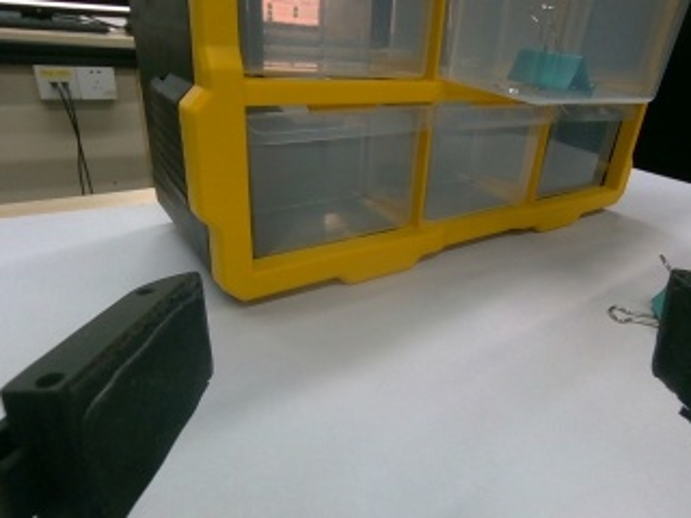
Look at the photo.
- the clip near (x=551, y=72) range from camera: 24.9 centimetres.
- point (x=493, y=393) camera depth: 21.2 centimetres.
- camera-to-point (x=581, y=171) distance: 41.4 centimetres.
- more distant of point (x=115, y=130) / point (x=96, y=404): Point (x=115, y=130).
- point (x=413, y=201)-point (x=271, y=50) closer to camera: Point (x=271, y=50).
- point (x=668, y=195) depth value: 50.5 centimetres.
